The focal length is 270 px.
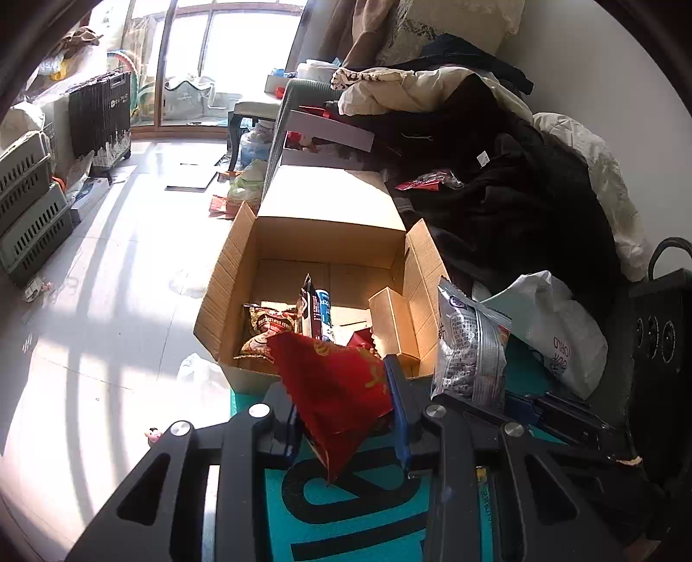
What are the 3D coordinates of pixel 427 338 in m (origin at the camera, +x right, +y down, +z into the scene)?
(0.101, 0.056, 0.314)

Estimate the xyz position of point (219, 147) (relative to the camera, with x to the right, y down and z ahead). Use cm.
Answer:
(-83.9, -96.9, 143.1)

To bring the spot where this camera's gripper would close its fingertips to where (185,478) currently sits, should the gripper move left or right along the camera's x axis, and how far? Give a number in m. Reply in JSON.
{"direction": "left", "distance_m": 0.042}

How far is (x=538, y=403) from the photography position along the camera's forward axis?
125 millimetres

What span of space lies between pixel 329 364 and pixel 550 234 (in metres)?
0.473

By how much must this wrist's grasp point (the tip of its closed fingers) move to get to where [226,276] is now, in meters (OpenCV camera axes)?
(-0.127, -0.053, 0.134)

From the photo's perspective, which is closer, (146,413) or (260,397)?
(260,397)

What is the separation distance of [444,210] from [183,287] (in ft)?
2.663

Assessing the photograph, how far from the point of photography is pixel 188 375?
484 mm

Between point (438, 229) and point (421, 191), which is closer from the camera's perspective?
point (438, 229)

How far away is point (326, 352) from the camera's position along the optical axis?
8.1cm

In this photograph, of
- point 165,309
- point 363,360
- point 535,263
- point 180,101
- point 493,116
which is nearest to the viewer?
point 363,360

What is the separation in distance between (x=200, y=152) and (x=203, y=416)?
1.601m

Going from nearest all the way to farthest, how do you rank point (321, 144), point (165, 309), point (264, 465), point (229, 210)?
point (264, 465) < point (321, 144) < point (165, 309) < point (229, 210)

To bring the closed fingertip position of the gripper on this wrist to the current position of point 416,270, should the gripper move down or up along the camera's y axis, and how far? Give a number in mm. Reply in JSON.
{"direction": "up", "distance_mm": 66}

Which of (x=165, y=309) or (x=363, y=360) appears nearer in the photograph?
(x=363, y=360)

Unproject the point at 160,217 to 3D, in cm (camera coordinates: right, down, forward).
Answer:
(-81.7, -33.5, 92.9)

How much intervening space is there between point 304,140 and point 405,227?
0.433 meters

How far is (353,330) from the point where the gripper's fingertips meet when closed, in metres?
0.234

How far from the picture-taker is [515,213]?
359 millimetres

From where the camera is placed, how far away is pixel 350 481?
0.244 m

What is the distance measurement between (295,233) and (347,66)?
3.244 feet

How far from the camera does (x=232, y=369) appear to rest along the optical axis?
0.222 m

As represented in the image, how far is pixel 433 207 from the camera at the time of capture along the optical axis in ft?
1.514

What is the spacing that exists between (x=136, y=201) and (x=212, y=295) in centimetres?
122.6

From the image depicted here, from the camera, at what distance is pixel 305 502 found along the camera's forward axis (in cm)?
21.6

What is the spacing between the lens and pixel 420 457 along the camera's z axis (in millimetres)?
64
